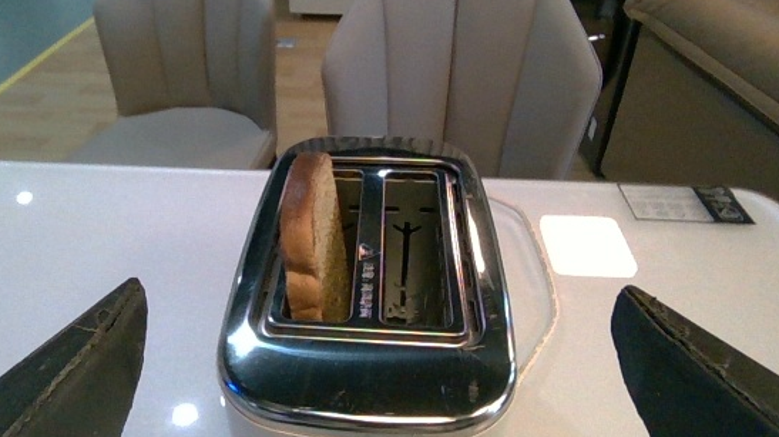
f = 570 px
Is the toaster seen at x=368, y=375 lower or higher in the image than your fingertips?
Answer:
Lower
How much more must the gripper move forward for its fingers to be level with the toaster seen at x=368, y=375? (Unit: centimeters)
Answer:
10.9 centimeters
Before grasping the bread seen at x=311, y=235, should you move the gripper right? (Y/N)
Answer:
N
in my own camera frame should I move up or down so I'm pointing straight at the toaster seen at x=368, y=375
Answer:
Down
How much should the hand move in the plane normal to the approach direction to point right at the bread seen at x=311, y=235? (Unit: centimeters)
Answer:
Left 2.0 centimeters, then down 10.9 centimeters
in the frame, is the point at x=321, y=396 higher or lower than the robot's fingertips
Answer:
Lower
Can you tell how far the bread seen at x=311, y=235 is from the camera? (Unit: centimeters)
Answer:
30.3 centimeters
